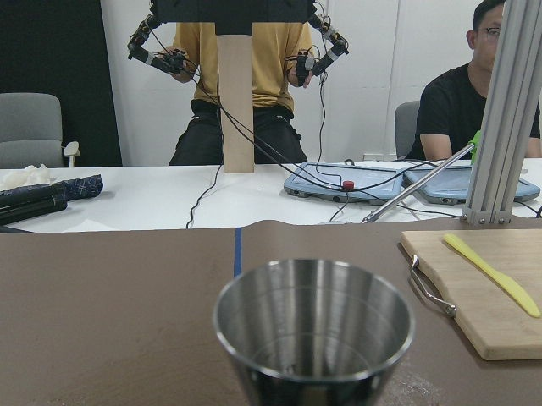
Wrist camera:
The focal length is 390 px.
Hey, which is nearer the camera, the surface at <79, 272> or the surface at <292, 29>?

the surface at <79, 272>

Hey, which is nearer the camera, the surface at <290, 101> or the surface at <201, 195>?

the surface at <201, 195>

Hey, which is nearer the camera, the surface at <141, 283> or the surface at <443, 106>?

the surface at <141, 283>

